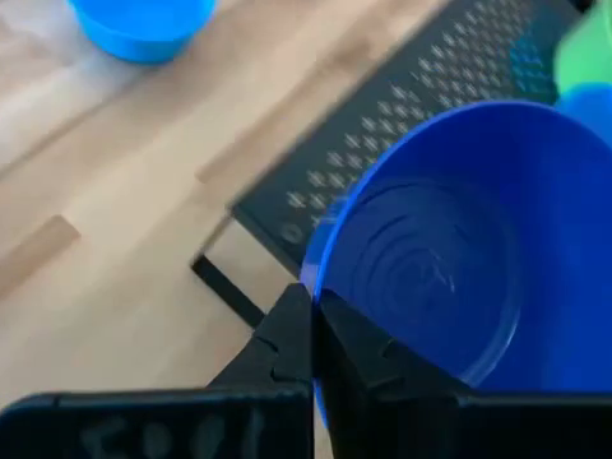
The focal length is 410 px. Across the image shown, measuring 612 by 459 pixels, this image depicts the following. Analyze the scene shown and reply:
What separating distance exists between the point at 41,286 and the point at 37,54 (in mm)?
183

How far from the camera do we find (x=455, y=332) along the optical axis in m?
0.158

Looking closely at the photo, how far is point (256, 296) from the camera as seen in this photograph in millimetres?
331

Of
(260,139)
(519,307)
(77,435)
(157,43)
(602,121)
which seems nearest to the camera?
(77,435)

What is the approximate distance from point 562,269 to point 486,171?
0.048 meters

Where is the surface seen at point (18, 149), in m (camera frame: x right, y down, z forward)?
(-0.210, -0.058, 0.287)

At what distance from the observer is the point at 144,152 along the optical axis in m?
0.324

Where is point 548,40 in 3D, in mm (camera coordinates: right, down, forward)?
(174, -136, 308)

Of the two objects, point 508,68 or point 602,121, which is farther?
point 508,68

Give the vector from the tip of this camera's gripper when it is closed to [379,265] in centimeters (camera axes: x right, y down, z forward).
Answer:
(2.2, -0.8, 3.4)

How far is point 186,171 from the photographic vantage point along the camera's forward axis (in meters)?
0.333

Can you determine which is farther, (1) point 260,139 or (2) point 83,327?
(1) point 260,139

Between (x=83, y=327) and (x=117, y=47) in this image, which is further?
(x=117, y=47)

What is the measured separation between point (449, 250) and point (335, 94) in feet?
0.969

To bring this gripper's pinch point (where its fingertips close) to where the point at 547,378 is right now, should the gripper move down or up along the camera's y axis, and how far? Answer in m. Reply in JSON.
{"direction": "down", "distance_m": 0.033}

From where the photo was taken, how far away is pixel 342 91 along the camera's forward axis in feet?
1.369

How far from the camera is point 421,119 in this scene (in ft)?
0.782

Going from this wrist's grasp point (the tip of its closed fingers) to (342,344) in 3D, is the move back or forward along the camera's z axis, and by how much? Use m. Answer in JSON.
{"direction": "back", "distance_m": 0.035}

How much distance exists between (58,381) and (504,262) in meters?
0.276

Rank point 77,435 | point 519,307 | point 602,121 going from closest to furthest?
1. point 77,435
2. point 519,307
3. point 602,121

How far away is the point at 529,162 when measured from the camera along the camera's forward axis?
0.462 ft

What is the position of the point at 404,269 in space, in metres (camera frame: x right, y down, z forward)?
(0.035, 0.014, 0.148)

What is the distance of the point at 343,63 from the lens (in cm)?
42.7

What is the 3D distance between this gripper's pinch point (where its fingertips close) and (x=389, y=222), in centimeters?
4.8

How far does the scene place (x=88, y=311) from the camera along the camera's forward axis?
0.918 feet

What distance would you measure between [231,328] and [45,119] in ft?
0.700

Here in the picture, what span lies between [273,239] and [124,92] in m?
0.230
